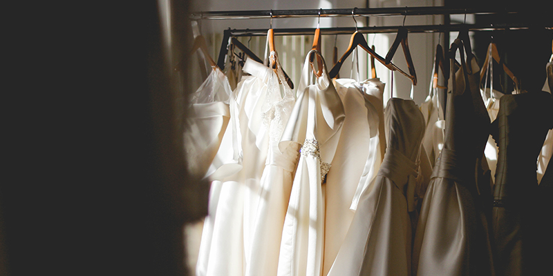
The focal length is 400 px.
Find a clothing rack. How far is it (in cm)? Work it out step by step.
Pixel: (363, 29)
Endpoints: (222, 37), (551, 26)
Size in pixels = √((551 − 222)² + (37 − 26)²) = 329 px
Actual size ≈ 142.7 cm
Depth = focal length × actual size ÷ size in pixels = 400 × 142.7 ÷ 329 = 173.5 cm
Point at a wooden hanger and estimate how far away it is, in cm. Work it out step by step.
Pixel: (364, 46)
Endpoints: (345, 52), (410, 76)
Size in pixels = √((410 − 345)² + (76 − 52)²) = 69 px
Actual size ≈ 27.5 cm
Depth = focal length × actual size ÷ size in pixels = 400 × 27.5 ÷ 69 = 159.4 cm
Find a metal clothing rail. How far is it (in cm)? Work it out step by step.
Pixel: (344, 12)
Endpoints: (192, 14), (516, 12)
Size in pixels = √((516 − 192)² + (14 − 12)²) = 324 px
Actual size ≈ 129.5 cm
Depth = focal length × actual size ÷ size in pixels = 400 × 129.5 ÷ 324 = 159.9 cm
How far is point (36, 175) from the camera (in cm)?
32.8
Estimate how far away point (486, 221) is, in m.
1.287
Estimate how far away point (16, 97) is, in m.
0.325
